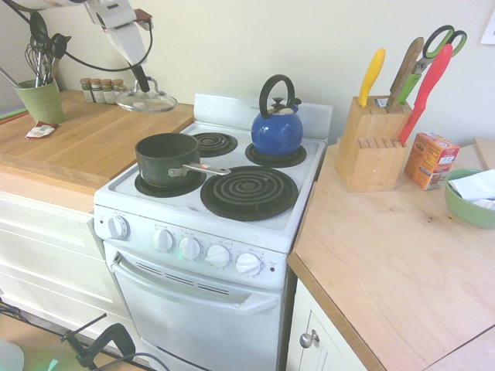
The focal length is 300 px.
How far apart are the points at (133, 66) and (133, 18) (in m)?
0.126
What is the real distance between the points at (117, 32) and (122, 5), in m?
0.052
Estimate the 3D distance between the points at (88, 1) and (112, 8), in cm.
5.4
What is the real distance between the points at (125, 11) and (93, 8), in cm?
6.5
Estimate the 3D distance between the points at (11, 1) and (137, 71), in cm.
24.2
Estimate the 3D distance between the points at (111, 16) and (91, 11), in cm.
6.3
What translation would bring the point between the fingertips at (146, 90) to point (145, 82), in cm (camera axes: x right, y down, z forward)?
0.6, -1.4, -2.3
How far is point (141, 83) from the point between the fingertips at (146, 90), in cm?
2.9
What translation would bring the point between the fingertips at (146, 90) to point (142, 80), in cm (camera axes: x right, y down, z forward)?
0.1, -1.5, -3.0
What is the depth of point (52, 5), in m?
0.535
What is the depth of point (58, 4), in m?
0.526
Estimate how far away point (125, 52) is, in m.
0.600
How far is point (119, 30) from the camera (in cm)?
58.2
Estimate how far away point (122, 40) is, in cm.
58.8
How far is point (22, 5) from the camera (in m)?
0.538
